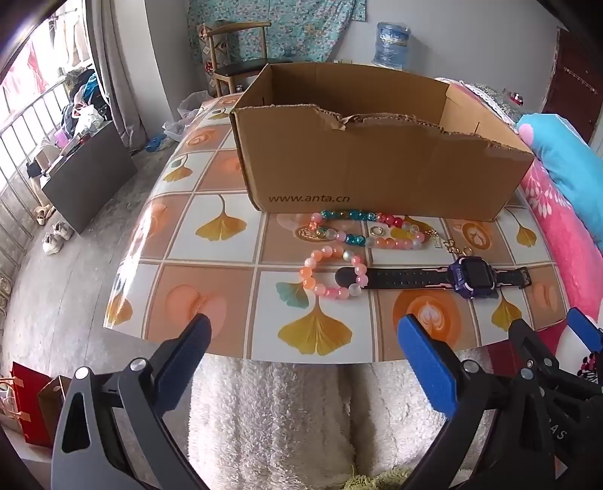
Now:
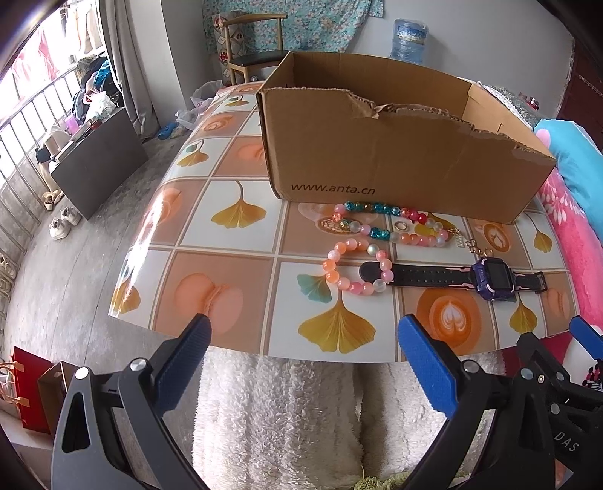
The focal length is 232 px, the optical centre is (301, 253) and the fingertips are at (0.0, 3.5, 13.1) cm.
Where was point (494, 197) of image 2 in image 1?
[471, 196]
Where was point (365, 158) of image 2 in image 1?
[337, 168]
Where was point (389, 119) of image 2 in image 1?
[356, 129]
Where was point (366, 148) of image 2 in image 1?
[337, 158]
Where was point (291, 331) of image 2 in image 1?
[271, 336]
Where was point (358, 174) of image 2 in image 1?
[332, 183]
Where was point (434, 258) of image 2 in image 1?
[410, 260]
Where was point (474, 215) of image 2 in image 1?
[452, 215]
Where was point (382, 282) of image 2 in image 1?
[356, 287]
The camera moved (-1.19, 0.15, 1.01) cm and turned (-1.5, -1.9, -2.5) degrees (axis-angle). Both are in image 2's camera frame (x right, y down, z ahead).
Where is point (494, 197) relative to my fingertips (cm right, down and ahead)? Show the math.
In image 1: (471, 196)
Lens distortion: too large to triangulate
Depth ≈ 17.2 cm
Right of the camera ≈ 19.8 cm
Down from the camera ≈ -5.8 cm
From the fingertips = (right, down, depth) - fingertips = (19.8, -5.8, 17.2) - (0.0, 3.5, 13.1) = (19.8, -9.3, 4.1) cm
Is that point where the fingertips would close? no
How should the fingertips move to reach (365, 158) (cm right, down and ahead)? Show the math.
In image 1: (337, 168)
Lens distortion: too large to triangulate
Depth ≈ 16.3 cm
Right of the camera ≈ 4.9 cm
Down from the camera ≈ -7.3 cm
From the fingertips = (right, down, depth) - fingertips = (4.9, -7.3, 16.3) - (0.0, 3.5, 13.1) = (4.9, -10.8, 3.2) cm
Is that point where the fingertips would close? no
